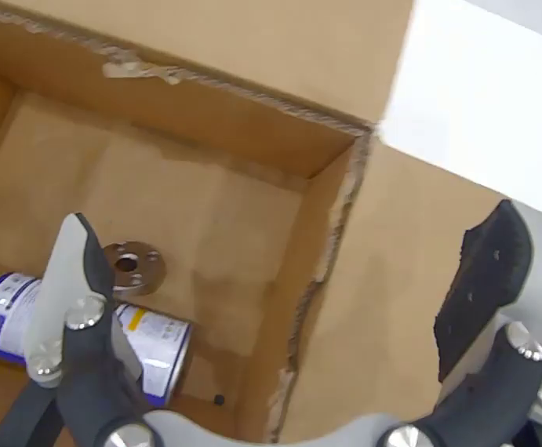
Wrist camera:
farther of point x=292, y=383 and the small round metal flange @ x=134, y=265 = the small round metal flange @ x=134, y=265
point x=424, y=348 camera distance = 21.0 cm
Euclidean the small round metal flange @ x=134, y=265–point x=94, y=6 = 20.5 cm
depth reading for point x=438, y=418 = 6.5 cm
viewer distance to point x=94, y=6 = 19.4 cm
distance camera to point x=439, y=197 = 21.1 cm
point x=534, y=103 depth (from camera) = 39.0 cm
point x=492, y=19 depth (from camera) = 39.1 cm
